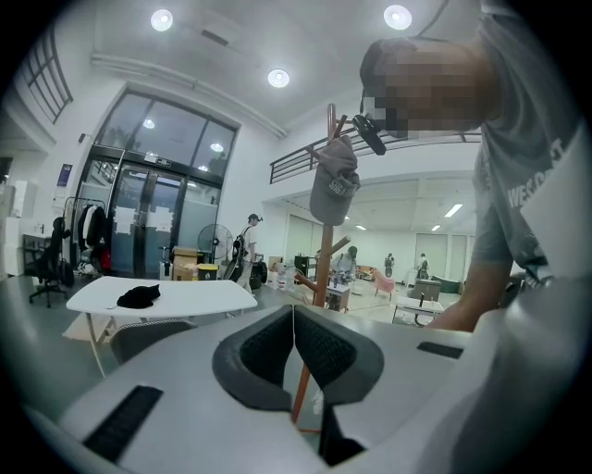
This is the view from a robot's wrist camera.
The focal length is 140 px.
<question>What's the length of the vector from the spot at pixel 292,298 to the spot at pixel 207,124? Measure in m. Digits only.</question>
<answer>4.92</answer>
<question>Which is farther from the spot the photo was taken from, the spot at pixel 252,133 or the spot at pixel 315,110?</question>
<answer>spot at pixel 252,133</answer>
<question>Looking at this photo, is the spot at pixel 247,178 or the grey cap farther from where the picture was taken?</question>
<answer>spot at pixel 247,178</answer>
